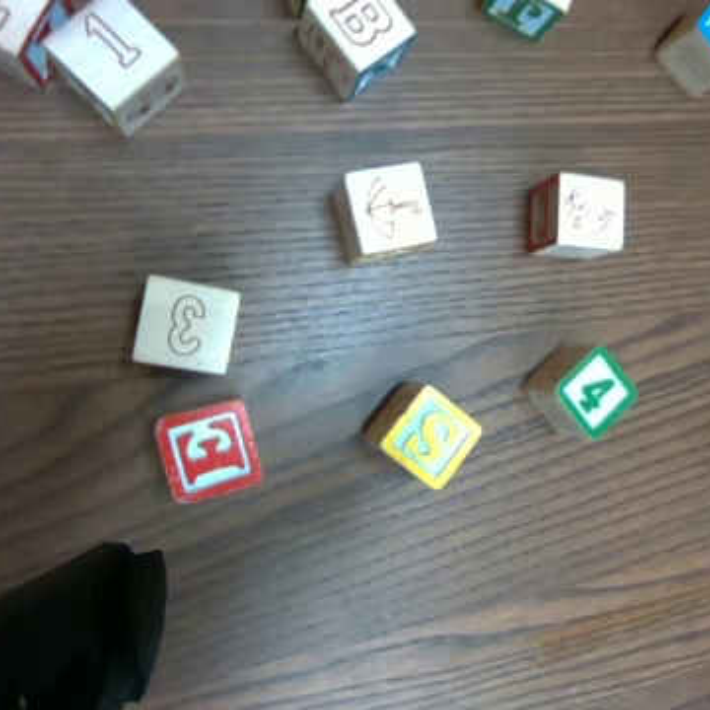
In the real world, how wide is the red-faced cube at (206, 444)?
roughly 1.2 inches

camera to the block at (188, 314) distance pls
roughly 8.5 inches

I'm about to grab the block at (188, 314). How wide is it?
roughly 1.2 inches

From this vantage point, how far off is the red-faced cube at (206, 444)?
roughly 8.6 inches

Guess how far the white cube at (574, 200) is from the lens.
roughly 10.3 inches

